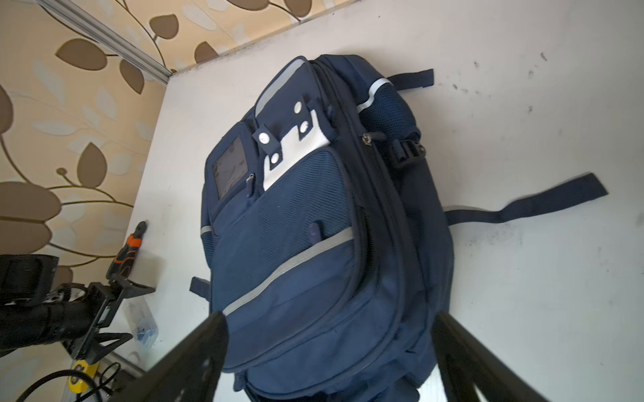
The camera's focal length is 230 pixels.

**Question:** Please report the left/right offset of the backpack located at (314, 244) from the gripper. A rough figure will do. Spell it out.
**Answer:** Left by eleven millimetres

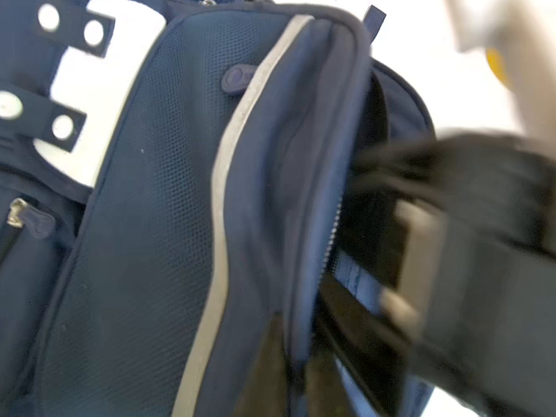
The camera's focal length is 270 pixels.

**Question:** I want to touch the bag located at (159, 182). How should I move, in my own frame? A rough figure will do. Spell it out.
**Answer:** Left by seventy-six millimetres, up by fourteen millimetres, forward by seventy-one millimetres

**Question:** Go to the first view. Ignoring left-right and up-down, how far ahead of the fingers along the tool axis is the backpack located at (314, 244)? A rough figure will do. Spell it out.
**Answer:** Ninety-nine millimetres

